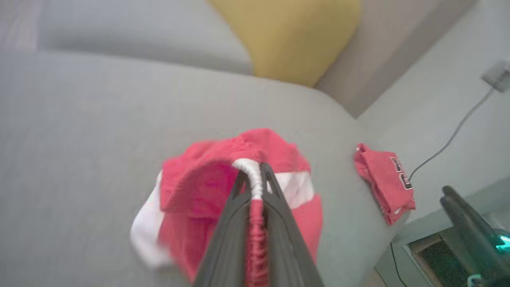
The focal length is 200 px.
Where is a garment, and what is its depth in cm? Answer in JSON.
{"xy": [379, 168], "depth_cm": 44.7}
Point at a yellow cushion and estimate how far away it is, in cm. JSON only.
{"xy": [295, 33], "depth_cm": 64.0}
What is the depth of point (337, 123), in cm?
57.2
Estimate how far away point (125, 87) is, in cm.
27.1
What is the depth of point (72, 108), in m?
0.212
